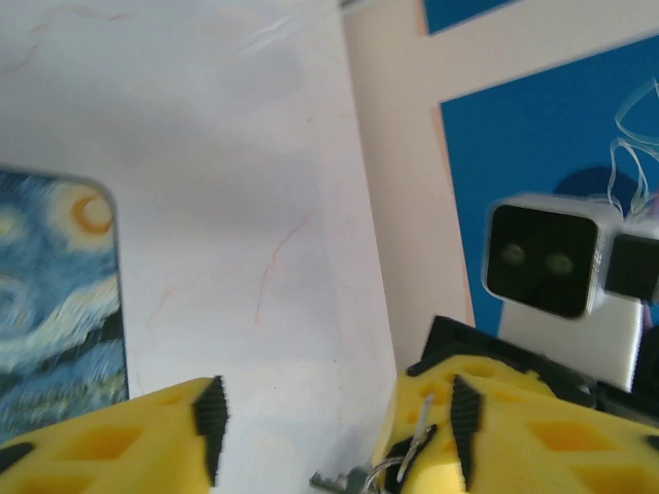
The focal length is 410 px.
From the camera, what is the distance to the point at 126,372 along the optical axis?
19.8cm

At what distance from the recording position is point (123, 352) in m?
0.20

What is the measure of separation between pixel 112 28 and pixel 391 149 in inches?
19.12

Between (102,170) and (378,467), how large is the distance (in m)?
0.27

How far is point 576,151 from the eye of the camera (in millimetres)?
570

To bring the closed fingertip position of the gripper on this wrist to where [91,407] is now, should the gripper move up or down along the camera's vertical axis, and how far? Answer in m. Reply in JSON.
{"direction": "down", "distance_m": 0.038}

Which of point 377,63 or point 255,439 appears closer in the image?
point 255,439

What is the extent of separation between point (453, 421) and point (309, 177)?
1.465ft

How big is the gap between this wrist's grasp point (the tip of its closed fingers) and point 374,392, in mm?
519

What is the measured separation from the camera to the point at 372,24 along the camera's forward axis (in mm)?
716

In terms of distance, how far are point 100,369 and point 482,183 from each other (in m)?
0.59

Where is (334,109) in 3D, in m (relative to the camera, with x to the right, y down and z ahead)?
(0.006, -0.206, 0.610)

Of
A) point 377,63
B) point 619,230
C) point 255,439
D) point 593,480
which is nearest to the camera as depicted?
point 593,480

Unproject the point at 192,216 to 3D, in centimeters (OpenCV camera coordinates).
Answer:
(-11.7, -2.5, 34.3)

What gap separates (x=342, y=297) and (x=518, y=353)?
38.7cm

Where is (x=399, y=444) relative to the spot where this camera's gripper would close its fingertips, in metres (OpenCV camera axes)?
(0.017, 0.019, 0.015)

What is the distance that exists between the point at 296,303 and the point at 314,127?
0.24 metres

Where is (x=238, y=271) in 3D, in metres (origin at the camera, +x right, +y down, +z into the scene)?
(-0.086, 0.023, 0.382)

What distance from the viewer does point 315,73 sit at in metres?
0.57

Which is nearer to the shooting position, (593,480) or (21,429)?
(593,480)

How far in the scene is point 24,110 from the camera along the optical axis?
24.4 centimetres

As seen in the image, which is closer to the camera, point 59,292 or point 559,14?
point 59,292

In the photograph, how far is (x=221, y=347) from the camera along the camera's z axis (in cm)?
35.0

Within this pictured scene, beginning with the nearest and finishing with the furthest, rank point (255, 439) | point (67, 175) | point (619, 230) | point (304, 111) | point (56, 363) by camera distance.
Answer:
1. point (619, 230)
2. point (56, 363)
3. point (67, 175)
4. point (255, 439)
5. point (304, 111)

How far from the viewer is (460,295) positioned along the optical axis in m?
0.66

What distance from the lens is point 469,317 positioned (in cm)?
65.5

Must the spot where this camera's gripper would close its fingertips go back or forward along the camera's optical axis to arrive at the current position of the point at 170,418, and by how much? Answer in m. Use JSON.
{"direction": "back", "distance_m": 0.023}
